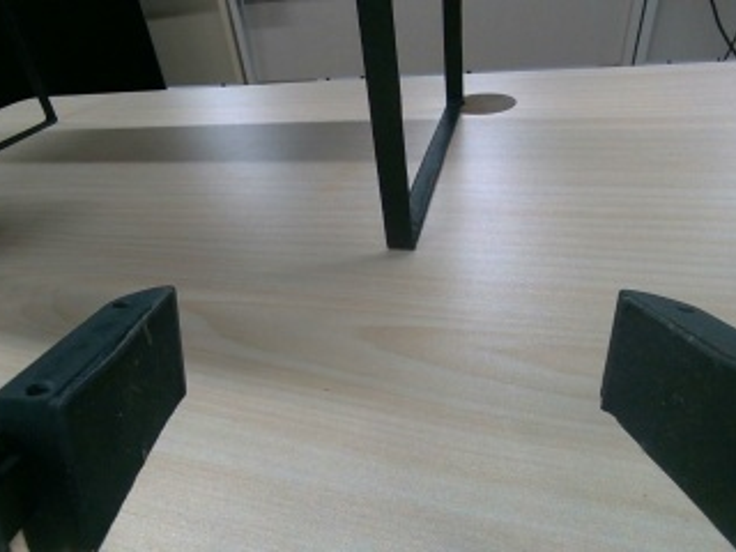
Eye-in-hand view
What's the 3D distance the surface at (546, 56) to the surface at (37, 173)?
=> About 120.4 centimeters.
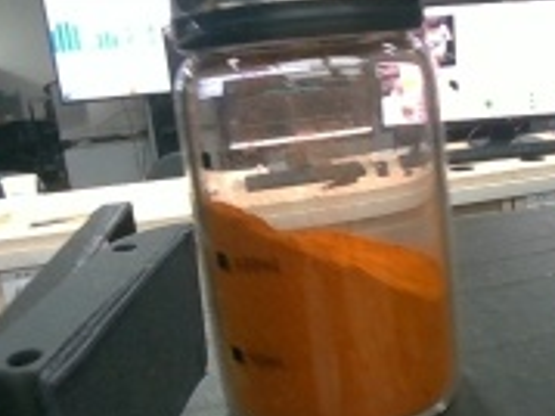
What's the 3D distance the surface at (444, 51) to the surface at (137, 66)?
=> About 296.4 centimeters.
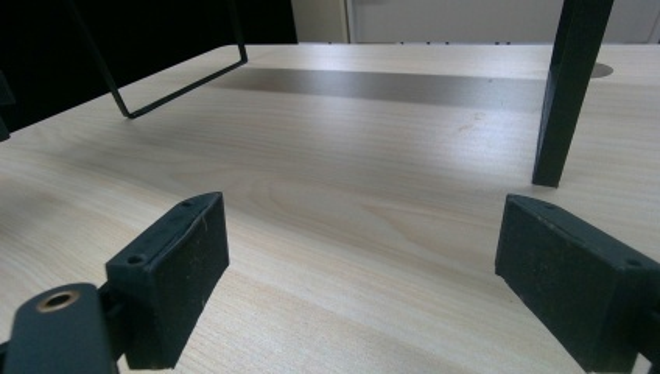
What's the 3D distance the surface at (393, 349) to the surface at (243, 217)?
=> About 9.6 centimeters.
